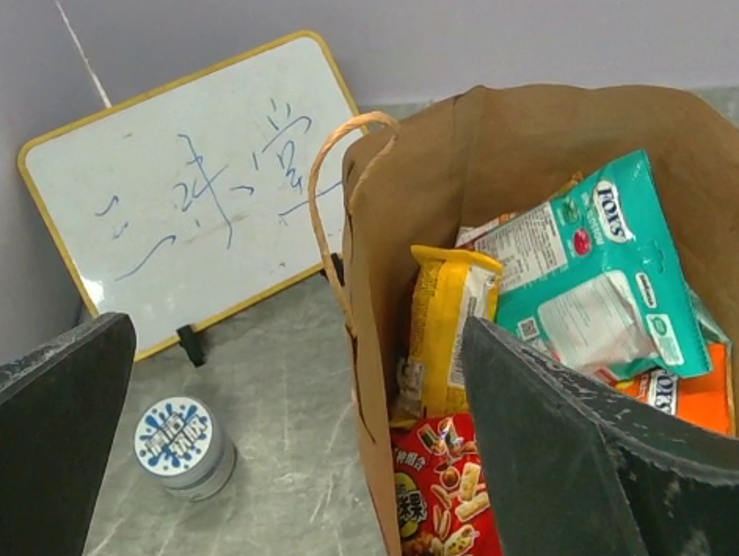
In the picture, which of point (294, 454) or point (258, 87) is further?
point (258, 87)

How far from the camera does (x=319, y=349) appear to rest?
21.83 inches

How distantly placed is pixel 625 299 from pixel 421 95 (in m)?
0.43

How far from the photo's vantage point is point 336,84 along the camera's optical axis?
0.58 metres

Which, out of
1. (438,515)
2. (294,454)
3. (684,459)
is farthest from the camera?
(294,454)

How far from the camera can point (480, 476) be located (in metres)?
0.34

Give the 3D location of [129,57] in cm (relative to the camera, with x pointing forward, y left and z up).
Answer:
(65.5, 26.7, 24.6)

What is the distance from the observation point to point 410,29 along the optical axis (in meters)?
0.65

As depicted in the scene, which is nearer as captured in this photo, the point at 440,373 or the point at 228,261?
the point at 440,373

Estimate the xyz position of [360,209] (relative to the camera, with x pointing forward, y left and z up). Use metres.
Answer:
(0.344, 0.006, 0.038)

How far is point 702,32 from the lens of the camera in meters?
0.67

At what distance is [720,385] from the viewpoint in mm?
358

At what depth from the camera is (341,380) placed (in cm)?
53.9

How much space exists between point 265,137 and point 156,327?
0.20 meters

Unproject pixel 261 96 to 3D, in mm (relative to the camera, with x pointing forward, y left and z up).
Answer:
(559, 101, 168)

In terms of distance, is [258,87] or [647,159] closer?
[647,159]

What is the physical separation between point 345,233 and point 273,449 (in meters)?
0.26

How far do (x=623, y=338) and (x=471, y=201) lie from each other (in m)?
0.16

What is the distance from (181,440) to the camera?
442 millimetres

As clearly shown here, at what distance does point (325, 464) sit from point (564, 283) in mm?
243

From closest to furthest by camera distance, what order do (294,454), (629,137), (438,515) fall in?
(438,515), (629,137), (294,454)

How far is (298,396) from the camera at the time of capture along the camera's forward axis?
53.2 centimetres
